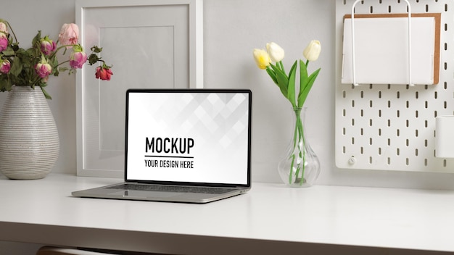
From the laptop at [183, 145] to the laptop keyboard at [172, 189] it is 0.4 feet.
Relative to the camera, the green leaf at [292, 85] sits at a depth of 7.9 feet.
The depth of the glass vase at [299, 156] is 7.8 feet.
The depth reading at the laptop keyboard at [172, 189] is 7.6 feet.
